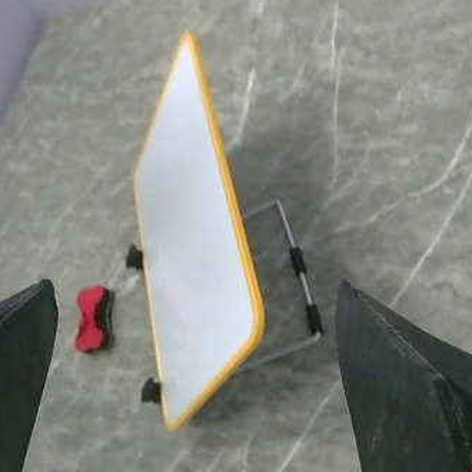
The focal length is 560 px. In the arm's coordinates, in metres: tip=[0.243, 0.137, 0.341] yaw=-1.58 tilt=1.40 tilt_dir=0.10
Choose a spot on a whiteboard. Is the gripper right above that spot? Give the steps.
Whiteboard: at (199, 273)
Spot straight below the gripper: (453, 443)
Offset right in the picture ≈ -0.146 m
Offset up in the picture ≈ 0.123 m
Picture right, in the arm's axes = (cos(yaw), sin(yaw)) = (cos(-1.58), sin(-1.58)) = (-0.009, -1.000)
Picture up, in the arm's axes = (-sin(yaw), cos(yaw)) = (1.000, -0.009)
Move = offset right · picture right + offset up · picture up = -0.146 · (-0.009, -1.000) + 0.123 · (1.000, -0.009) = (0.124, 0.145) m
Goal = tip + move = (0.243, 0.137) + (0.124, 0.145) = (0.367, 0.282) m
Distance to move = √(0.124² + 0.145²) = 0.191 m
Lined up (within 0.02 m)? 0.191 ≥ 0.02, so no
